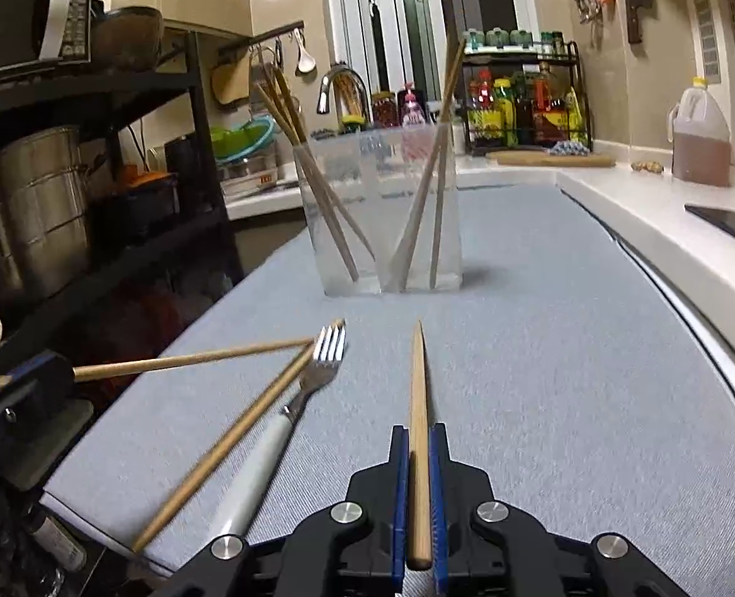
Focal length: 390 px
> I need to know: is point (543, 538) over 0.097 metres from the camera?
nope
